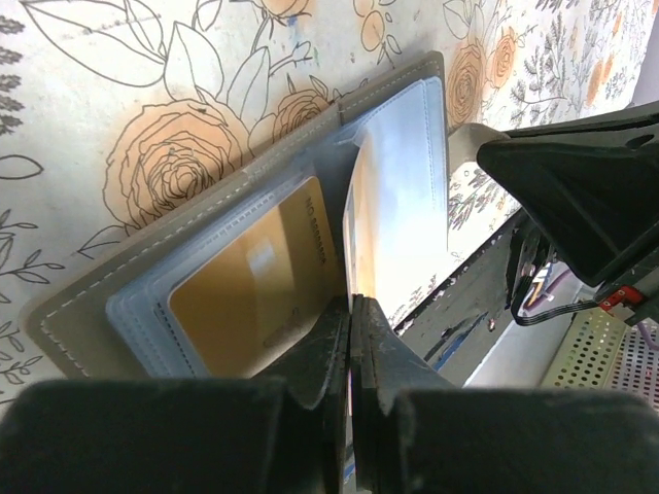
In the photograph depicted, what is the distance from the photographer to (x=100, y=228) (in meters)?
0.099

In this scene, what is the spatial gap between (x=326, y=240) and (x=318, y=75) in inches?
2.04

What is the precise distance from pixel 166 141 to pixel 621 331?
850mm

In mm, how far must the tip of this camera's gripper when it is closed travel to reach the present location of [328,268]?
16

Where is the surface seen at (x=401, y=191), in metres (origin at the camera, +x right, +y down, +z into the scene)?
(0.029, -0.022, 0.175)

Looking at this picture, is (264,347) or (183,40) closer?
(183,40)

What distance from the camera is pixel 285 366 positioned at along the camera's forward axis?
0.086m

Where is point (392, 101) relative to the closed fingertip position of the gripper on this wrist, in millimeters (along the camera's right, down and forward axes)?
(14, -71, 4)

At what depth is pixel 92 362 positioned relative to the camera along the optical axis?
0.340ft

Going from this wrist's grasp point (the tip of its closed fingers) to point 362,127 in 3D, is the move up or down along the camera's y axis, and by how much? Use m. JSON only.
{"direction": "up", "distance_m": 0.060}

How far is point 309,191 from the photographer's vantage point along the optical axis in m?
0.138

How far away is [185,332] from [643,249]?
153 millimetres

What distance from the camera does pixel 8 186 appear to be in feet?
0.277

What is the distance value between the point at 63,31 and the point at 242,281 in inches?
2.71

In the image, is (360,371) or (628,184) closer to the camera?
(360,371)

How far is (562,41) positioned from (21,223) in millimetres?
318

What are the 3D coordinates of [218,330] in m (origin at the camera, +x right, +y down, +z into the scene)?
(-0.030, 0.023, 0.123)

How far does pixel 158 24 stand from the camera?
9.5cm

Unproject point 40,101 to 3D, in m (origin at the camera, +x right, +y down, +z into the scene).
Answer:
(-0.052, -0.027, 0.084)

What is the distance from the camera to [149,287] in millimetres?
105

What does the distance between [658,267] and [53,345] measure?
0.582 ft

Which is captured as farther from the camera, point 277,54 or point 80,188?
point 277,54

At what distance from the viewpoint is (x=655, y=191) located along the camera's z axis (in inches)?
5.77

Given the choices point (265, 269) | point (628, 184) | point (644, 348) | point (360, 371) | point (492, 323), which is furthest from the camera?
point (644, 348)

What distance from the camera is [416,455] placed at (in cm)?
3.0

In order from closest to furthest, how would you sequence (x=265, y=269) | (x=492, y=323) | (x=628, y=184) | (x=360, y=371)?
(x=360, y=371) → (x=265, y=269) → (x=628, y=184) → (x=492, y=323)

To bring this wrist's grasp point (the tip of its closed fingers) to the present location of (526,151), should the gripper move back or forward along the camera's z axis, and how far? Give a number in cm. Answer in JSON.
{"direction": "forward", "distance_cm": 3.3}
